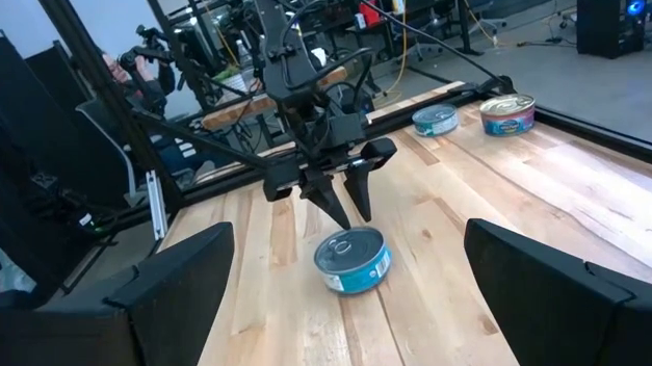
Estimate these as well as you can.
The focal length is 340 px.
The distance from the camera to point (462, 185) is 49.3 cm.
Going straight from point (462, 185) to point (73, 101) covers 431.3 cm.
The z-distance from the camera to point (293, 47) is 40.1 cm.
Between point (359, 344) and point (73, 101), the greater distance from the camera belongs to point (73, 101).
From the look of it, point (218, 138) is 177.7 cm from the camera.
